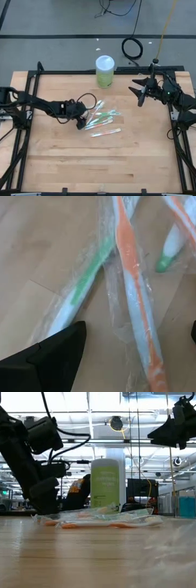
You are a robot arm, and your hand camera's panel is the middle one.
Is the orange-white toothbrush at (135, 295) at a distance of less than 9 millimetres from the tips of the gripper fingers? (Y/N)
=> N
